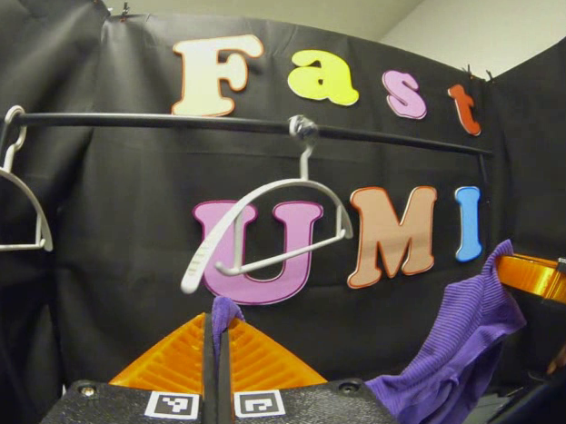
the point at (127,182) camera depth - 58.5 cm.
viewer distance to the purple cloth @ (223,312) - 13.7 cm.
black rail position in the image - (225,122)
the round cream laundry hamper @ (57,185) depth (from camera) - No round cream laundry hamper in this image.
